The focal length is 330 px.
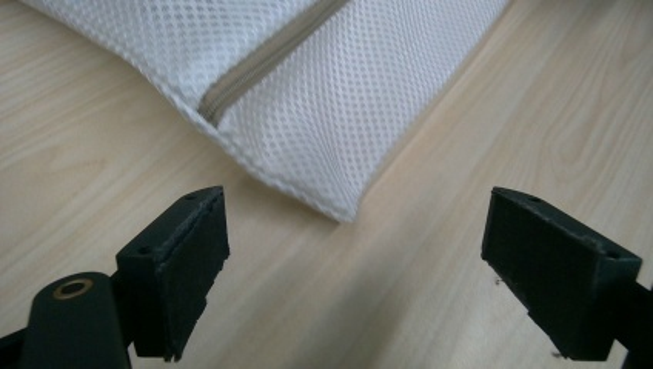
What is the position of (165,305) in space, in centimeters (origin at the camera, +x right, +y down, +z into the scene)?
(-3.1, 2.3, 6.4)

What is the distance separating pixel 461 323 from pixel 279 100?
114mm

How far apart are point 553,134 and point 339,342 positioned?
15.4cm

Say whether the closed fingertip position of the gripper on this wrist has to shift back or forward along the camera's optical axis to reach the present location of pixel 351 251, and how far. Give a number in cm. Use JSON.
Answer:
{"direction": "forward", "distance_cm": 2.4}

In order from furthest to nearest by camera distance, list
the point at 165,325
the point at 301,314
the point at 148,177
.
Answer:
the point at 148,177
the point at 301,314
the point at 165,325

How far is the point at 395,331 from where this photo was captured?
0.401 ft

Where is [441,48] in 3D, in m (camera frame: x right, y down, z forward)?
(0.069, -0.080, 0.196)

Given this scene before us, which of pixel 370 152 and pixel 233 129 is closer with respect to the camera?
pixel 233 129

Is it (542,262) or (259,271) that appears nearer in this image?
(542,262)

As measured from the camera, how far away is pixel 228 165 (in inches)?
5.98

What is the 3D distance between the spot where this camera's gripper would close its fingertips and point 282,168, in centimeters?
3.7

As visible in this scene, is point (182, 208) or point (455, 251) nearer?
point (182, 208)

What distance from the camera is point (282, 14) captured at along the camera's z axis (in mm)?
146

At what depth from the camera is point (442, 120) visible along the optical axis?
0.175m

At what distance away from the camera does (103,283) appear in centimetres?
6.0

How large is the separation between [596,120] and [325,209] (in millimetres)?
165

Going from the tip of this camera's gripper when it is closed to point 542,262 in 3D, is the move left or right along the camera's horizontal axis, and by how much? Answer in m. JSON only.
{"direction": "right", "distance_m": 0.039}

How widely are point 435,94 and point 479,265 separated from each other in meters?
0.095

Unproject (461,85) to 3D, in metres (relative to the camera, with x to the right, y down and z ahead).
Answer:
(0.078, -0.056, 0.189)

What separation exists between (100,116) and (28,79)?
47 millimetres

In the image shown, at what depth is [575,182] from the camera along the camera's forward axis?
0.162 m

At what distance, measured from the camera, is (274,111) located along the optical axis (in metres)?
0.139

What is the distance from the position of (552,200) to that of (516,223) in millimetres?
93

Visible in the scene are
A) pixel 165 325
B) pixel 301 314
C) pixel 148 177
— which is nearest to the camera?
pixel 165 325

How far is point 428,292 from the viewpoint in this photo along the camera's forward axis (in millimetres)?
130

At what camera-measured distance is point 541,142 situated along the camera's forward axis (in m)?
0.173

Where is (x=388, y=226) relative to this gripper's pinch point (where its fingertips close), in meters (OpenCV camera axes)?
(0.017, 0.012, 0.030)
